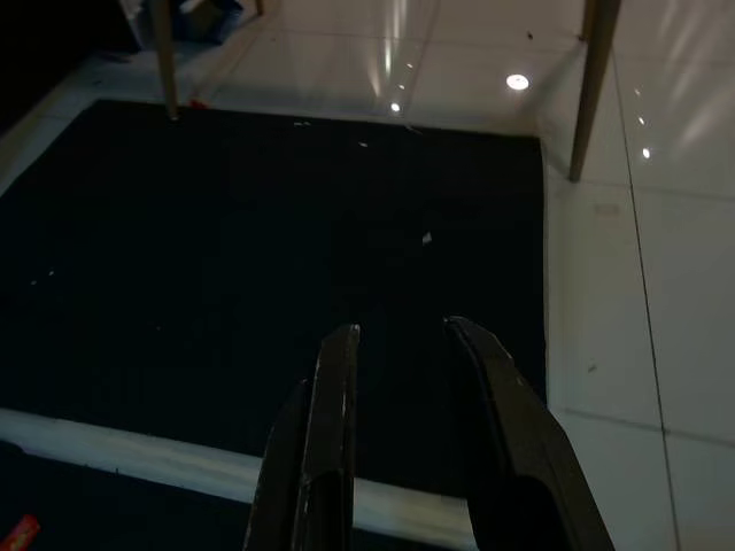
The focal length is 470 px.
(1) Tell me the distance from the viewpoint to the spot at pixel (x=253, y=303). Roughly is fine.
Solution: Roughly 92 centimeters from the viewpoint.
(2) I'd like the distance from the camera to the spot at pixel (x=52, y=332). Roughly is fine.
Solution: Depth: 91 centimeters.
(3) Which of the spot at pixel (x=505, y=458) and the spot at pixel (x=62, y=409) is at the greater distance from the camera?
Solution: I'd go with the spot at pixel (x=62, y=409).
